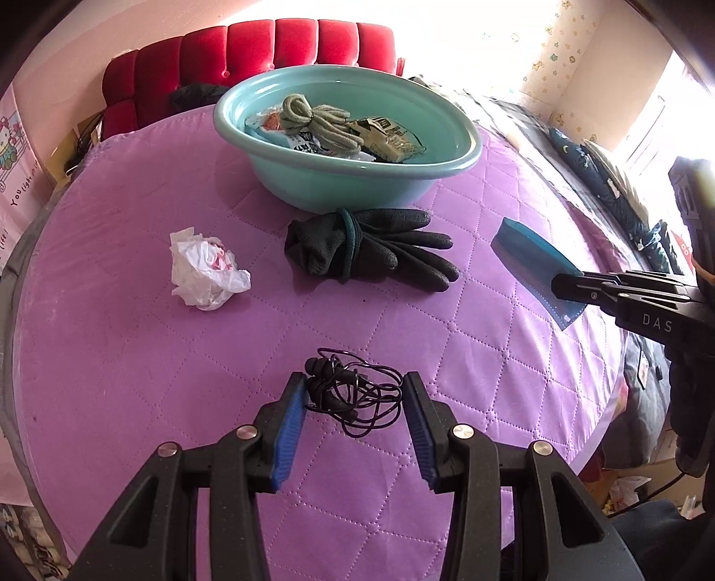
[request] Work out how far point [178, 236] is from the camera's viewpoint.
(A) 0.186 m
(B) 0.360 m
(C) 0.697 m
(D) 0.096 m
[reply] A
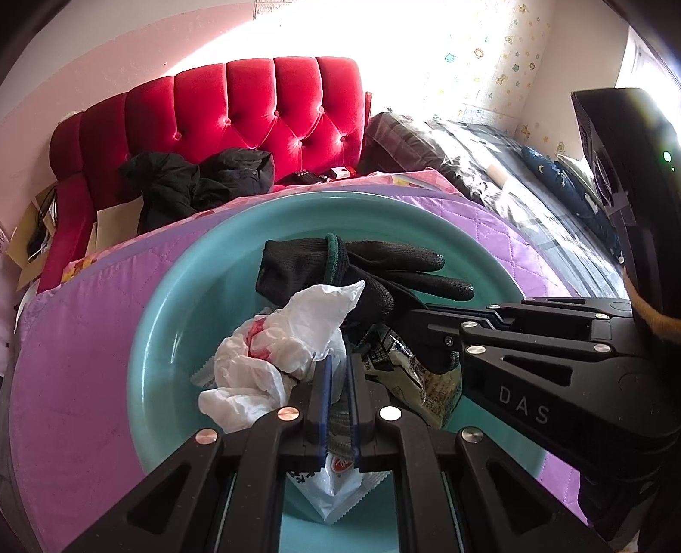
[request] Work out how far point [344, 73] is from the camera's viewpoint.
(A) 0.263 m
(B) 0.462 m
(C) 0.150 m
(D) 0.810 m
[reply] D
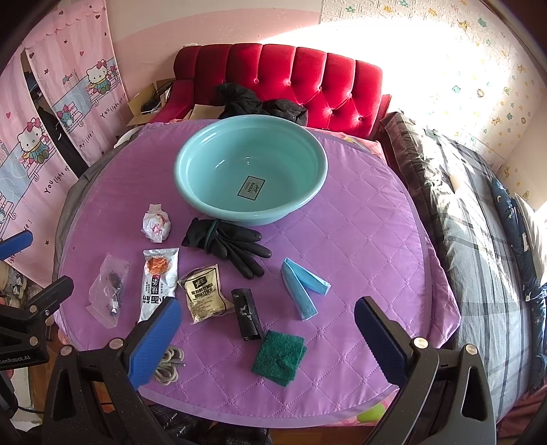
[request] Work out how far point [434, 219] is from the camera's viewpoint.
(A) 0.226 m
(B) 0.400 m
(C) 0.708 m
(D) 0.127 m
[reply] C
